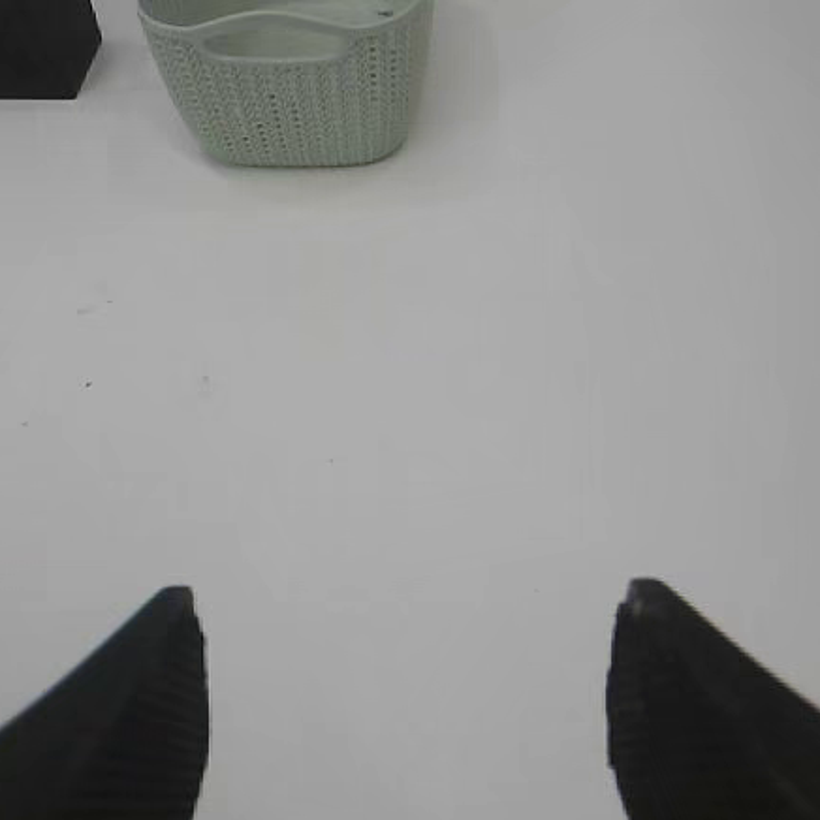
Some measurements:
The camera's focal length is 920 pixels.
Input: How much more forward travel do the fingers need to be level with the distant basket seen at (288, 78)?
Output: Around 40.3 cm.
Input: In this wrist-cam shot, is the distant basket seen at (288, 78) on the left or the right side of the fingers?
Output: Left.
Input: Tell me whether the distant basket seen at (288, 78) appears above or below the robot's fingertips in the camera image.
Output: Above.
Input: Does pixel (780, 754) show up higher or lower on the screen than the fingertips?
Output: Lower.
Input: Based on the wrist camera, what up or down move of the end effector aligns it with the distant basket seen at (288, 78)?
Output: 3.4 cm up.
